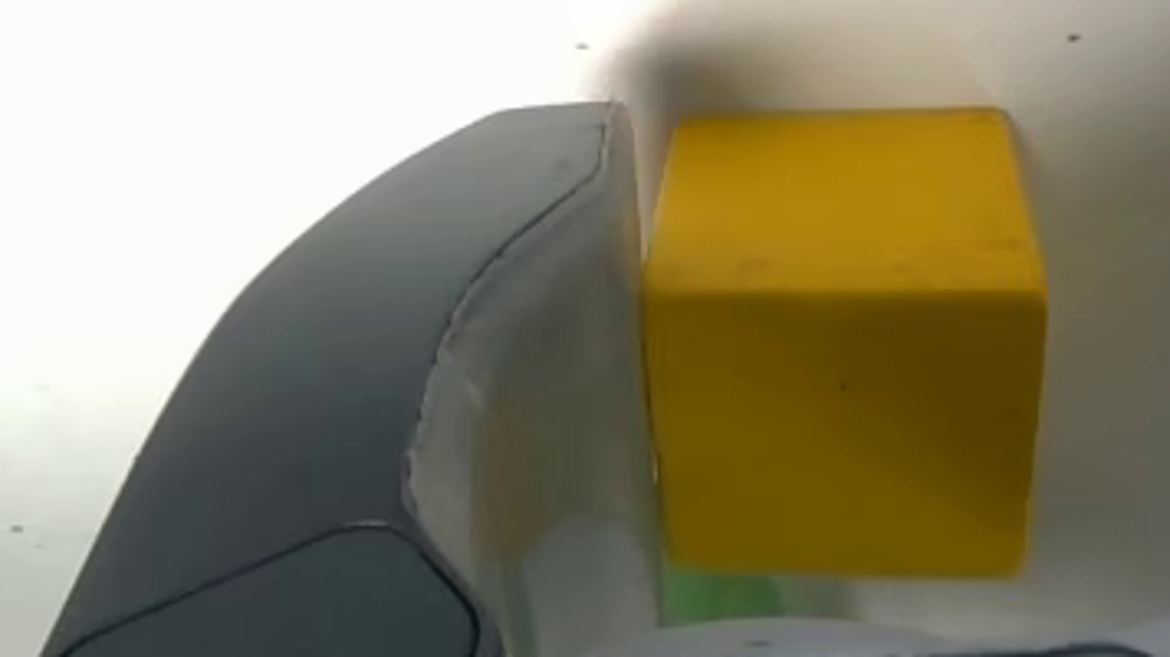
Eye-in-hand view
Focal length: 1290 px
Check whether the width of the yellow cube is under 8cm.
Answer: yes
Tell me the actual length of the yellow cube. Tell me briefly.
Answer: 5.4cm.
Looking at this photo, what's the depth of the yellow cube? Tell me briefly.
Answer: 12.3cm.
